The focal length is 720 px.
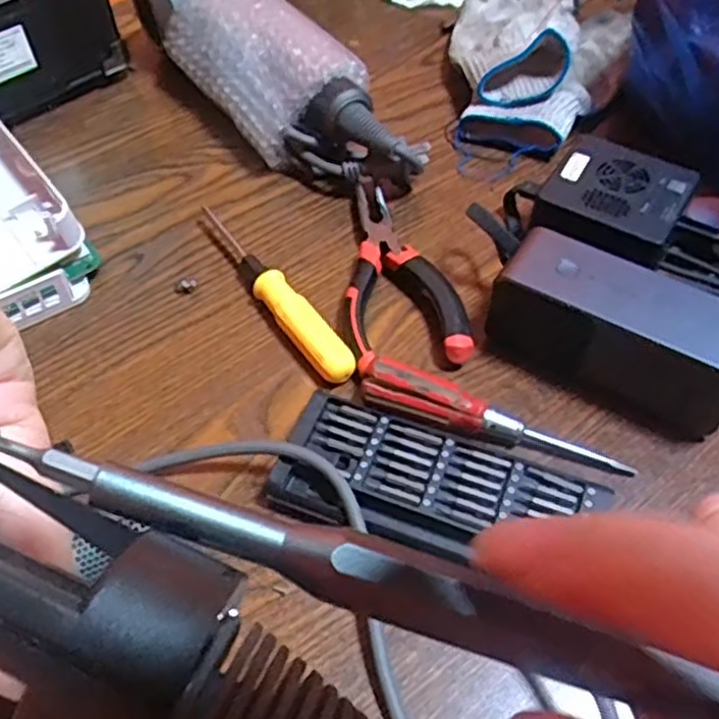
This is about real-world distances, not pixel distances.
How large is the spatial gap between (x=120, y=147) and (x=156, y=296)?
6.12 inches

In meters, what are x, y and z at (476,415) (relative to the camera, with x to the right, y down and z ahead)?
(0.059, 0.028, 0.368)

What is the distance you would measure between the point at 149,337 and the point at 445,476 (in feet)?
0.62

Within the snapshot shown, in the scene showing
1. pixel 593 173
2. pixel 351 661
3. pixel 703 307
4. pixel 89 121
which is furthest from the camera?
pixel 89 121

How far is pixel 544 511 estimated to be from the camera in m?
0.34

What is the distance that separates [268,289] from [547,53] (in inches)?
10.79

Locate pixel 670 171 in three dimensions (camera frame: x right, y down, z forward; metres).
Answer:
(0.185, -0.112, 0.429)

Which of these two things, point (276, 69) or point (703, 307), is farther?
point (276, 69)

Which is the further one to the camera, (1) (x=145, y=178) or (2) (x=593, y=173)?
(1) (x=145, y=178)

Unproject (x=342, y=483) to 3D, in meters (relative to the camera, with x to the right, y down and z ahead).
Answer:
(-0.008, 0.058, 0.338)

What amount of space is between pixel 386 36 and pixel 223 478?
42.9 centimetres

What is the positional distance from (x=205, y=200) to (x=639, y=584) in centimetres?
44.9

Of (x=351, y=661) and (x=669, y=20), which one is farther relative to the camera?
(x=669, y=20)

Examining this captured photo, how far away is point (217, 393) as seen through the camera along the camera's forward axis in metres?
0.39

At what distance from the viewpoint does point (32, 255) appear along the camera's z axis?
425 mm

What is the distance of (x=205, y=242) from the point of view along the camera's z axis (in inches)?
18.20

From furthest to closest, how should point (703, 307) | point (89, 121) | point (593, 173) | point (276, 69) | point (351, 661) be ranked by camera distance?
point (89, 121), point (276, 69), point (593, 173), point (703, 307), point (351, 661)

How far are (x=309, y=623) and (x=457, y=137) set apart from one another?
0.36 meters

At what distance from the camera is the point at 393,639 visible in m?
0.32

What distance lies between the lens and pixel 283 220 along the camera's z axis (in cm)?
47.7

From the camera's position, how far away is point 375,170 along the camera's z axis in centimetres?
47.6

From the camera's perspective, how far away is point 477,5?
60.2cm

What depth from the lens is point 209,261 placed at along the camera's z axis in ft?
1.49
